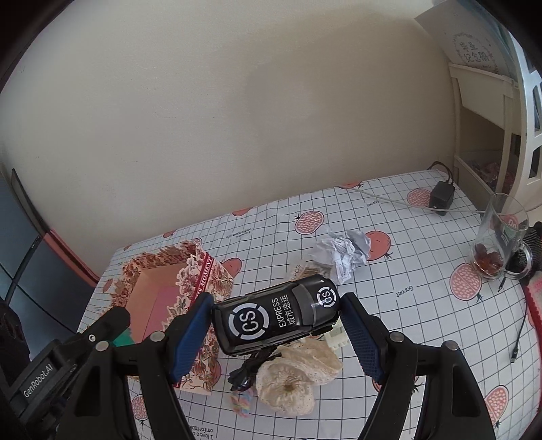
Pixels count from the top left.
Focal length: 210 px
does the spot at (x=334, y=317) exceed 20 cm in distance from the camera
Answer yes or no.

No

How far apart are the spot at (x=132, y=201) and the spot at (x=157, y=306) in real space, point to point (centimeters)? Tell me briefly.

Straight line: 46.8 cm.

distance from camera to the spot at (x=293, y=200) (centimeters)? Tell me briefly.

50.6 cm from the camera.

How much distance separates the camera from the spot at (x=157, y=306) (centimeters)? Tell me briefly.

Depth: 42.1 cm.

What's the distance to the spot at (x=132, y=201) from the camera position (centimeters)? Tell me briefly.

That's 65.5 cm.

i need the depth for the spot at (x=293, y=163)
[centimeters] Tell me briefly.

The depth is 52.0 cm.

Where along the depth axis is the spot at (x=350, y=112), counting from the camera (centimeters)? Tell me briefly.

Looks like 40.2 cm.

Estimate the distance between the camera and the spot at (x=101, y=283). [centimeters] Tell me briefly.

I'd estimate 63.3 cm.

